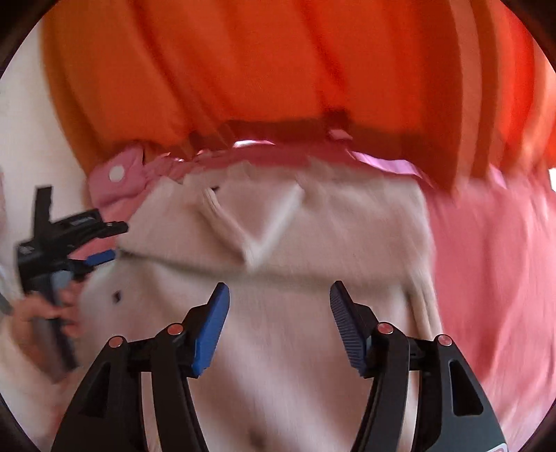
Q1. Is it the case that the point at (252, 95) lies farther from the camera than the point at (284, 161)?
A1. no

Q2. What's the straight distance from the orange curtain at (278, 70) over to the point at (281, 156)? Give it in cm. Answer in a sentence.
A2. A straight line from the orange curtain at (278, 70) to the point at (281, 156) would be 19.2 centimetres long.

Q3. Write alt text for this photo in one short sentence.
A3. A robot gripper hovers over pale fabric in front of an orange-red backdrop.

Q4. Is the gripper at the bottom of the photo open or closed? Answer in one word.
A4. Open

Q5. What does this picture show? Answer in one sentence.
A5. Two dark gripper fingers reach over pale, pinkish fabric on a red surface, with an orange-red backdrop behind and another dark mechanical arm at the left.

Q6. What is the distance between the camera and the orange curtain at (278, 70)? Give it in cm. Answer in a sentence.
A6. The orange curtain at (278, 70) appears at a camera distance of 27.5 centimetres.

